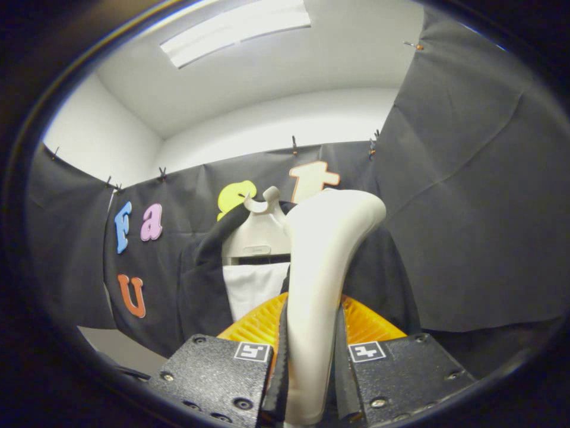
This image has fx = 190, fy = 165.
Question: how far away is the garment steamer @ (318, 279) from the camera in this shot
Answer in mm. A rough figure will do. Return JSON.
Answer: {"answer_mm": 109}

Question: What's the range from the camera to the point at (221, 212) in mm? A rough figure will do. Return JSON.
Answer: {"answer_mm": 786}

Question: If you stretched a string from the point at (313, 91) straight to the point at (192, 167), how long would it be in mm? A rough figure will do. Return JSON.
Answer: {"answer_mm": 1116}

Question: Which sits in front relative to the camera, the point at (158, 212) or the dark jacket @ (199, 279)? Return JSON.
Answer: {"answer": "dark jacket @ (199, 279)"}

